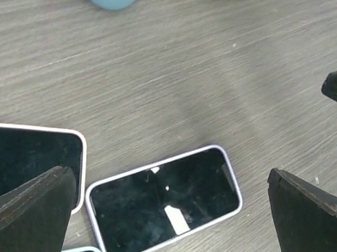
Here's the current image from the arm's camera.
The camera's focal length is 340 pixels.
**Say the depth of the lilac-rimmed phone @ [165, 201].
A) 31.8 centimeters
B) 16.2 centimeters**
A

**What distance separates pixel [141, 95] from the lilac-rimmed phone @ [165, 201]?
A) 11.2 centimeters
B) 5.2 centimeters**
A

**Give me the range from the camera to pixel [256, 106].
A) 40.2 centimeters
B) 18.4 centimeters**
A

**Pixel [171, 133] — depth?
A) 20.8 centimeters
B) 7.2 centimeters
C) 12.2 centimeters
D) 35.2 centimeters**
D

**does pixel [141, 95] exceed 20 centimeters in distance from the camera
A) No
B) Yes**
B

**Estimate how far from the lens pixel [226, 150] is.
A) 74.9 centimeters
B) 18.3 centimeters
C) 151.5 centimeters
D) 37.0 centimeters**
D

